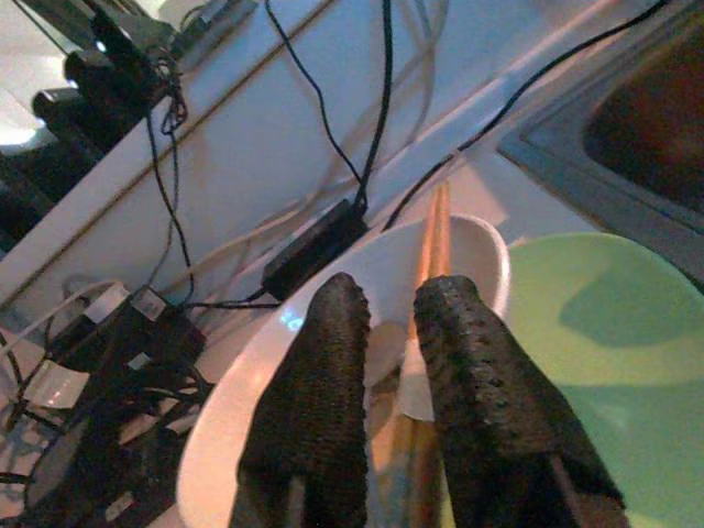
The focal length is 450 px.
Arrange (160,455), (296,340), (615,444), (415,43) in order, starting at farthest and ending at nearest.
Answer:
(415,43), (160,455), (615,444), (296,340)

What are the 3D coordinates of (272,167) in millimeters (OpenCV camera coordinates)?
(-90, -103, 488)

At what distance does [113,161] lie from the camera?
0.488m

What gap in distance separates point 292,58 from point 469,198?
220 mm

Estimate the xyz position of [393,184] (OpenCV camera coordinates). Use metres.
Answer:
(0.044, -0.086, 0.495)

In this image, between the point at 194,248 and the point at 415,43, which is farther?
the point at 194,248

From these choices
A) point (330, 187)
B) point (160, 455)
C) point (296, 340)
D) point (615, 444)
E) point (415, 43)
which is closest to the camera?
point (296, 340)

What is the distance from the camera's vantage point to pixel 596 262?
207 millimetres

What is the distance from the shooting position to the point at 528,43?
1.451ft

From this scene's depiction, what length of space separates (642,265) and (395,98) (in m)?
0.330

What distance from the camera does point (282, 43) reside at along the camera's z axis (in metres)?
0.427

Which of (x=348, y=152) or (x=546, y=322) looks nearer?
(x=546, y=322)

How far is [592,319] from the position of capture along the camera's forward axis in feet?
0.617

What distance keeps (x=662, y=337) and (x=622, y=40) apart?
0.372m

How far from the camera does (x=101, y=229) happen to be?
534mm

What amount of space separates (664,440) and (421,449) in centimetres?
9.0

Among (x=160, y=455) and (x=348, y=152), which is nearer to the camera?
(x=160, y=455)

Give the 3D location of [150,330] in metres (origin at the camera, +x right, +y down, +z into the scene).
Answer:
(-0.231, 0.078, 0.502)

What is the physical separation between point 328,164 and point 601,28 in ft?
0.981

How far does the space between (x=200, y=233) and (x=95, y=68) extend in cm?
22.2

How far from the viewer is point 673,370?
14.9 centimetres

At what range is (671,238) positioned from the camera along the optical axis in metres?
0.208

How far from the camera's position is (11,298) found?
1.922 feet
